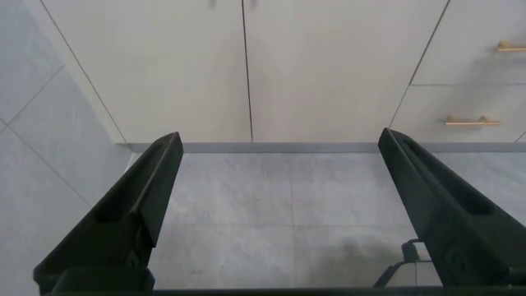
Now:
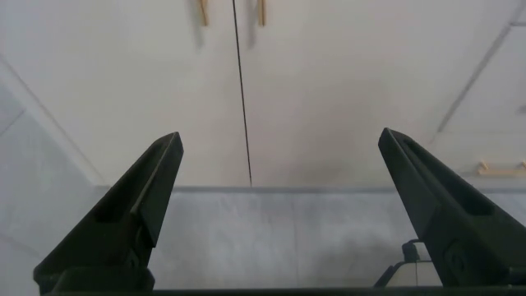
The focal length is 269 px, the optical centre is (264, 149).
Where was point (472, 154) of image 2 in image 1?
[441, 107]
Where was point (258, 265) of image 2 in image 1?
[258, 210]
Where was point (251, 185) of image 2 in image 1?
[253, 141]
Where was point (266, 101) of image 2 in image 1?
[265, 55]
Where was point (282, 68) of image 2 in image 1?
[277, 24]
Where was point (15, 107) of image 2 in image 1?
[56, 62]
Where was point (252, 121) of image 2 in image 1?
[253, 74]
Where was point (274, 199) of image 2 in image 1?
[272, 158]
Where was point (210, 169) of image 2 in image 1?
[217, 124]
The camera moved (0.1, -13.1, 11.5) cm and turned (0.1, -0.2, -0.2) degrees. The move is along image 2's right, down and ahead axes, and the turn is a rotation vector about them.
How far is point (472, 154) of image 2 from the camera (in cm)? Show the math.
In image 1: (441, 107)
Lens distortion: small
Without the rotation = (441, 107) rotated by (-0.1, 0.2, 0.2) degrees = (442, 108)
Parallax in y = 108 − 154 = -46 px
Pixels from centre = 108 − 149 = -41 px
Depth = (focal length × move down − pixels from centre × move ahead) / parallax = (269 × (-13.1) − (-41) × 11.5) / (-46) = (-3523.9 − (-471.5)) / (-46) = -3052.4 / (-46) = 66.4 cm
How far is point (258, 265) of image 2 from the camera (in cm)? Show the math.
In image 1: (258, 210)
Lens distortion: small
Without the rotation = (258, 210) rotated by (-0.1, 0.2, 0.2) degrees = (259, 210)
Parallax in y = 210 − 265 = -55 px
Pixels from centre = 210 − 149 = 61 px
Depth = (focal length × move down − pixels from centre × move ahead) / parallax = (269 × (-13.1) − 61 × 11.5) / (-55) = (-3523.9 − 701.5) / (-55) = -4225.4 / (-55) = 76.8 cm
